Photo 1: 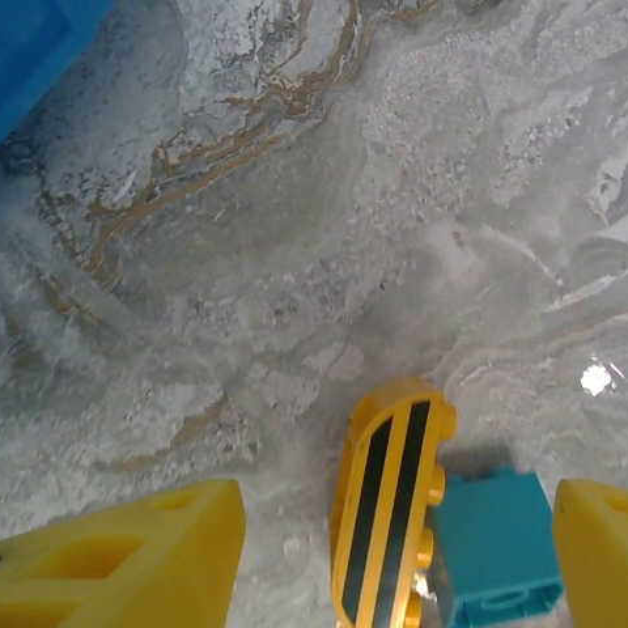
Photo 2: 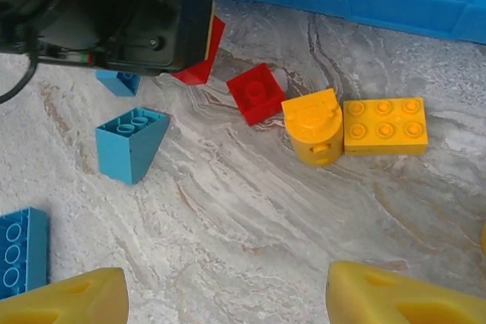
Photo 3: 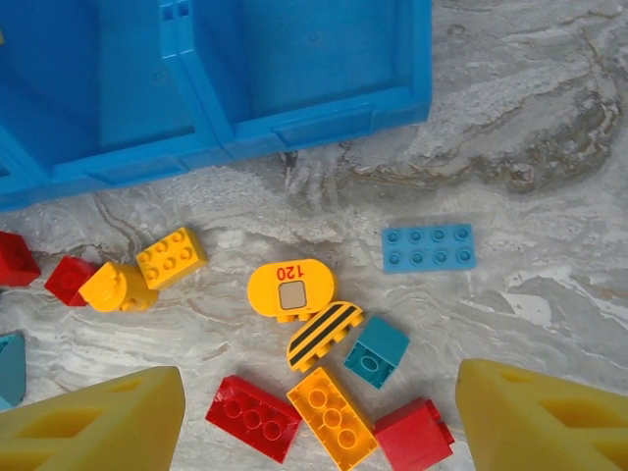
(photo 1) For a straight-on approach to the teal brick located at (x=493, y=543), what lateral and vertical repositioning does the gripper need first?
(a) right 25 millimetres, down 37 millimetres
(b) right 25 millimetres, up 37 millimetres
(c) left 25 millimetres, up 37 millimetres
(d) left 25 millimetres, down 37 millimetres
(a)
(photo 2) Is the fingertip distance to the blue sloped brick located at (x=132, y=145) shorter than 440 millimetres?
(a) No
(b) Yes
(b)
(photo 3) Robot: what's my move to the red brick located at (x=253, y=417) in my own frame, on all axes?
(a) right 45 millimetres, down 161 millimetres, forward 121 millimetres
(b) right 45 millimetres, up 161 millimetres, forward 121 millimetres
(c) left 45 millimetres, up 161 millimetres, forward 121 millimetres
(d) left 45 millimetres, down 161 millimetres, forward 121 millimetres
(d)
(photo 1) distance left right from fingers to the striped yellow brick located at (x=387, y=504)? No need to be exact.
Left 2 millimetres
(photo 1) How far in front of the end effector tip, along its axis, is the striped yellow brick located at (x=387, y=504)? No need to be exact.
19 millimetres
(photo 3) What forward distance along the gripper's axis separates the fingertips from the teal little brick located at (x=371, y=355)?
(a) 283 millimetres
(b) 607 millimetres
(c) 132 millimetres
(c)
